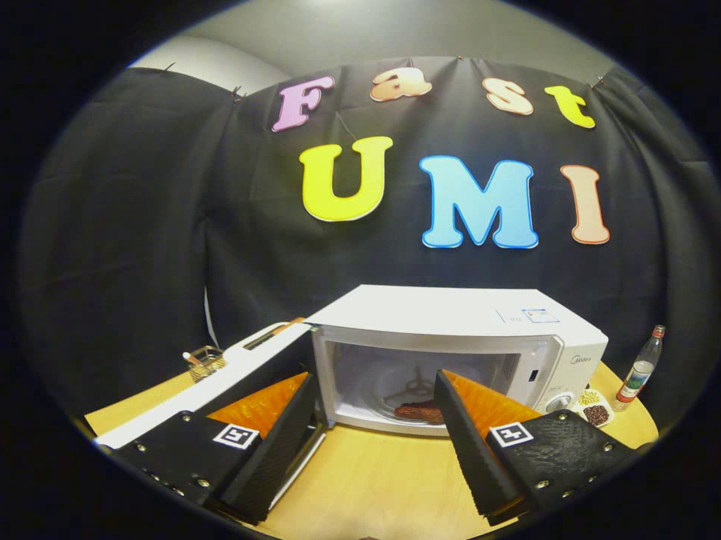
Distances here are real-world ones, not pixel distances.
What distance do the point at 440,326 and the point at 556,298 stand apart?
541mm

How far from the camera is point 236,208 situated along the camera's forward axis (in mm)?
784

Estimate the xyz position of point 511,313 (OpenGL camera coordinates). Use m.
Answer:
(0.194, -0.063, -0.272)

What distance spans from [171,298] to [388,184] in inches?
33.45

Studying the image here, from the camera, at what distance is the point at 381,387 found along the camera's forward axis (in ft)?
1.35

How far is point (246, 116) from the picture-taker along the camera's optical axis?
30.05 inches

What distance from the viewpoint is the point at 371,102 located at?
66.9 cm

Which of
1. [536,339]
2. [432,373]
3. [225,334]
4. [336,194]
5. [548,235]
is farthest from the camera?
[225,334]

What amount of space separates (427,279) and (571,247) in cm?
45.4

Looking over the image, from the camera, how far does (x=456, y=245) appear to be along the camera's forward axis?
2.048 feet

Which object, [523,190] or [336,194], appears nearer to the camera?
[523,190]

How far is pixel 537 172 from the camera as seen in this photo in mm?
525

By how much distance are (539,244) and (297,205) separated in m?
0.74

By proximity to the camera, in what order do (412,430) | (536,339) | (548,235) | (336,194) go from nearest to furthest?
(536,339) < (412,430) < (548,235) < (336,194)

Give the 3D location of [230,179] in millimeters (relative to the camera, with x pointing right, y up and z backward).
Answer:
(-494, 392, -776)

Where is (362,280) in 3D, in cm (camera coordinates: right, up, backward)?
(0.5, -3.6, -71.2)

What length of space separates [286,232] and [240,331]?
0.45 meters

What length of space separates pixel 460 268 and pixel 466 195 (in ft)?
0.77

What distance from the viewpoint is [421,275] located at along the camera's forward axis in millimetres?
660

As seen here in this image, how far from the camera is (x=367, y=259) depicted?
0.70 m

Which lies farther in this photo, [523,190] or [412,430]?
[523,190]

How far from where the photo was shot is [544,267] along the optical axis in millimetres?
545
